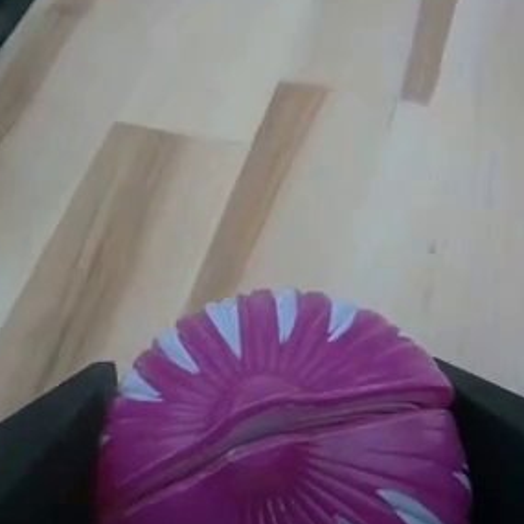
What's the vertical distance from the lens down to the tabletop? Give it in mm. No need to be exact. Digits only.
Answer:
129
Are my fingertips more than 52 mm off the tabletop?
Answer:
No.
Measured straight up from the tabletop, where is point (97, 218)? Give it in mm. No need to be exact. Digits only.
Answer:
0
